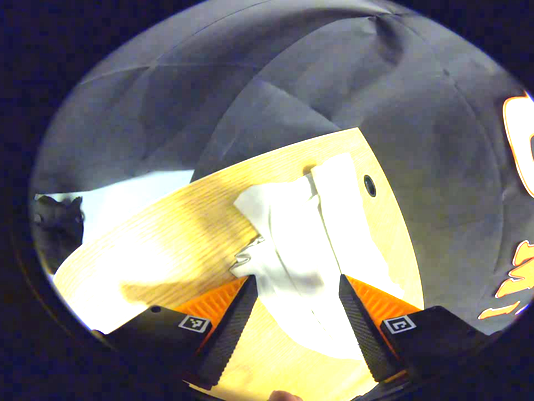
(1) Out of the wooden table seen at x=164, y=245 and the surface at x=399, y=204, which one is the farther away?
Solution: The surface at x=399, y=204.
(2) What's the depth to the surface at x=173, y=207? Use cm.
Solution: 14.3 cm.
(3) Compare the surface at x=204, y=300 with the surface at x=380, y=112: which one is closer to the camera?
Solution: The surface at x=204, y=300.
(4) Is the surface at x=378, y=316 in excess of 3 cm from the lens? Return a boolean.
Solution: True
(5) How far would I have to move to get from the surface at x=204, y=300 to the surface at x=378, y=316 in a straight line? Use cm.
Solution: 11.0 cm.
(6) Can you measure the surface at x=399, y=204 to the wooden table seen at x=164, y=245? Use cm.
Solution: 56.5 cm.
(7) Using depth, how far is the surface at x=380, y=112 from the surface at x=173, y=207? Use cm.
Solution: 48.7 cm.
